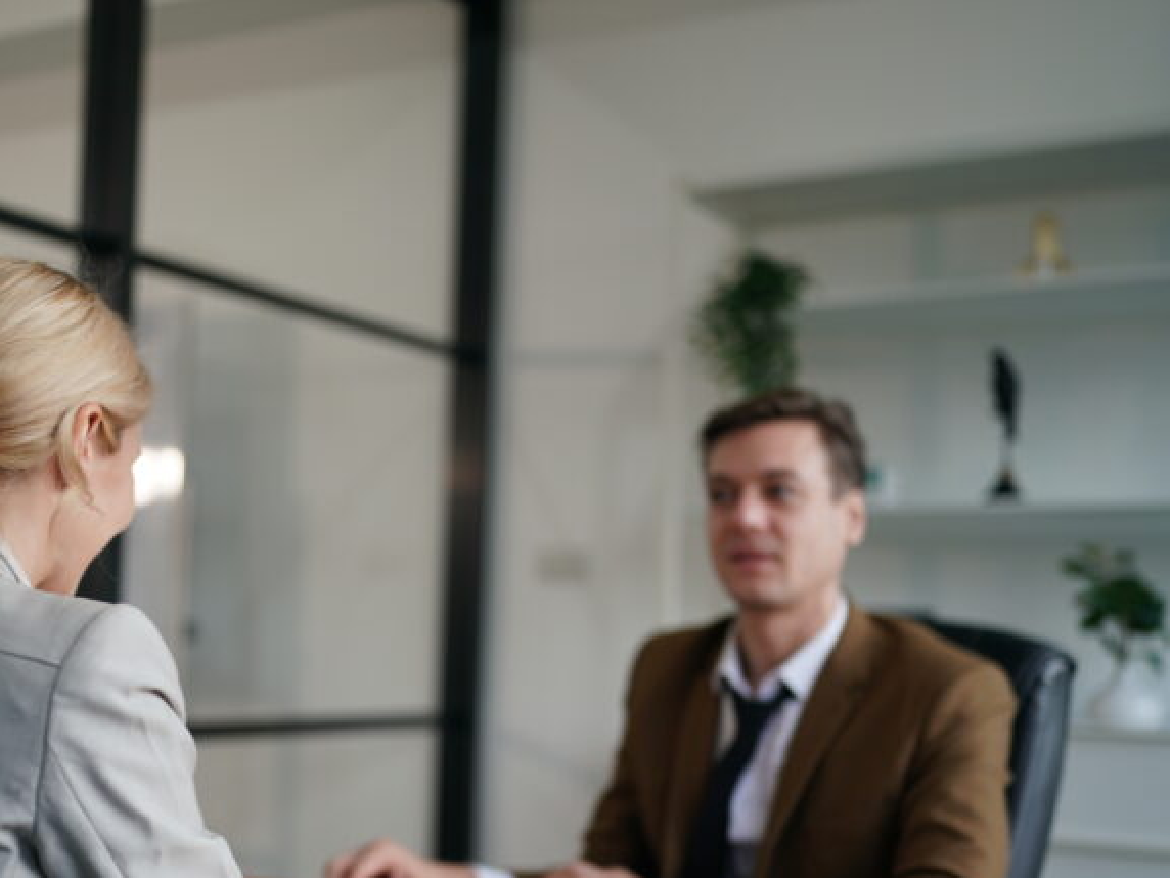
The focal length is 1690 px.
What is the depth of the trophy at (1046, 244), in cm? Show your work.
Endpoints: (1045, 210), (1045, 277)
Physical size: about 13.6 cm
Size in pixels = 277 - 210 = 67 px
Depth = focal length * physical size / size in pixels = 1690 * 13.6 / 67 = 343.0 cm
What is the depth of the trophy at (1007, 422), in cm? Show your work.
Endpoints: (1006, 350), (1004, 502)
Physical size: about 31.3 cm
Size in pixels = sqrt((1006 - 1004)^2 + (502 - 350)^2) = 152 px
Depth = focal length * physical size / size in pixels = 1690 * 31.3 / 152 = 348.0 cm
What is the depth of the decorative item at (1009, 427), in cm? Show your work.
Endpoints: (1004, 349), (1003, 502)
Physical size: about 31.5 cm
Size in pixels = sqrt((1004 - 1003)^2 + (502 - 349)^2) = 153 px
Depth = focal length * physical size / size in pixels = 1690 * 31.5 / 153 = 347.9 cm
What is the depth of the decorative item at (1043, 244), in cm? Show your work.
Endpoints: (1044, 209), (1044, 277)
Physical size: about 13.8 cm
Size in pixels = 277 - 209 = 68 px
Depth = focal length * physical size / size in pixels = 1690 * 13.8 / 68 = 343.0 cm
